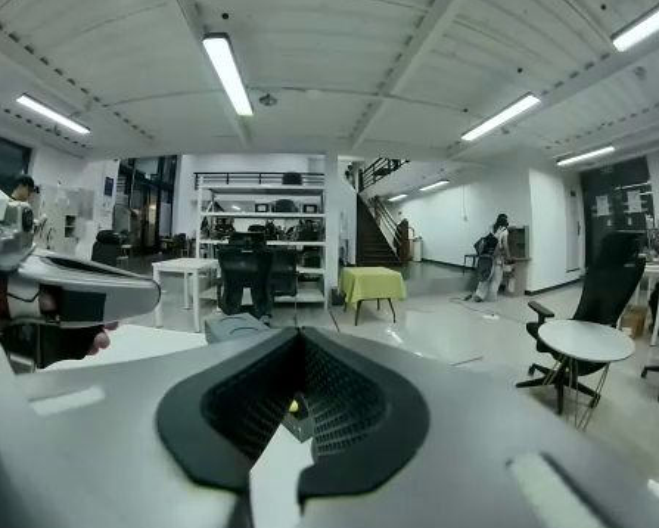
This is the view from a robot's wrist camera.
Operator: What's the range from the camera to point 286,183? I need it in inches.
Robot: Roughly 128.2 inches.
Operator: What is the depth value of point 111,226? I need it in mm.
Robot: The depth is 3973 millimetres.
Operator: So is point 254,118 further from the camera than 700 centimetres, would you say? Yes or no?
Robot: no
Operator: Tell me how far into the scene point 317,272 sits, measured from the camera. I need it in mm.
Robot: Roughly 3520 millimetres.
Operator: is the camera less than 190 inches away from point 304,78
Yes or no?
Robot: yes
